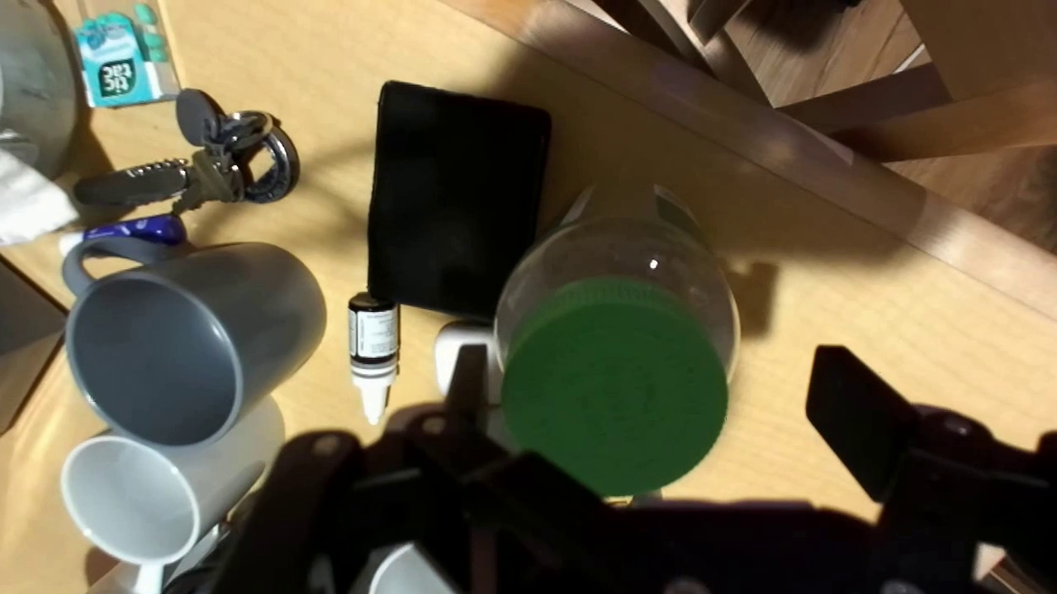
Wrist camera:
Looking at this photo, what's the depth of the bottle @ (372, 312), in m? 0.320 m
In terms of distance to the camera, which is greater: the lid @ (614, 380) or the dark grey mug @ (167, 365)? The dark grey mug
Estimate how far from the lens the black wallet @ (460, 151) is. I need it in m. 0.285 m
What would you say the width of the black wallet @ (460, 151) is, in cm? 8.2 cm
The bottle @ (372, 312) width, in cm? 2.5 cm
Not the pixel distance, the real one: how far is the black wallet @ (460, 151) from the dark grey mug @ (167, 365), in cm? 19.3 cm
